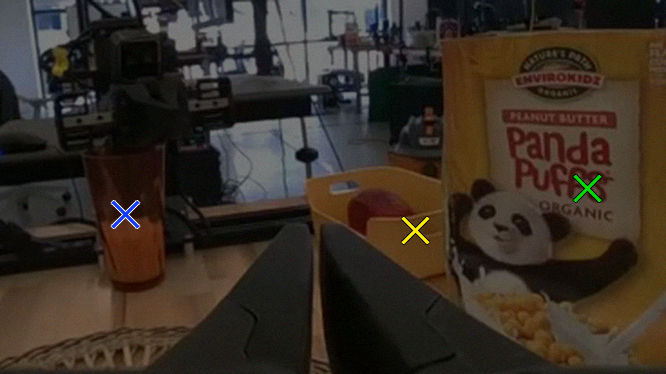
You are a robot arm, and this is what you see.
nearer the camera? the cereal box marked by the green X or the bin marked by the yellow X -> the cereal box
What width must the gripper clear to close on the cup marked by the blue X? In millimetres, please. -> 70 mm
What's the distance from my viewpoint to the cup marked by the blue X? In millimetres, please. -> 632 mm
